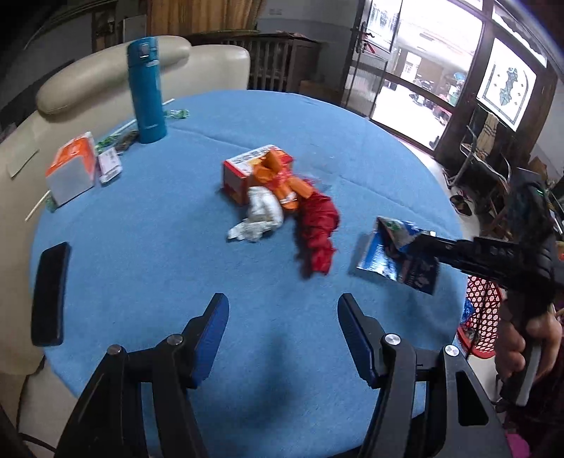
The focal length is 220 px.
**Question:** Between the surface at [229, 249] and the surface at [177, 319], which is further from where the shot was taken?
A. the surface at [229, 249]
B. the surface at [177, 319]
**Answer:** A. the surface at [229, 249]

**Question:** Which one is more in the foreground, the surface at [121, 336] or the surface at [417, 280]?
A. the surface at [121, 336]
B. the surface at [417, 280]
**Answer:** A. the surface at [121, 336]

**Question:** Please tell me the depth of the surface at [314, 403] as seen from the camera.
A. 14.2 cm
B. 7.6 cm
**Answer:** A. 14.2 cm

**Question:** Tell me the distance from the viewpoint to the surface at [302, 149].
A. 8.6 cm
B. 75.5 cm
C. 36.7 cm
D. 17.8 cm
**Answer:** C. 36.7 cm

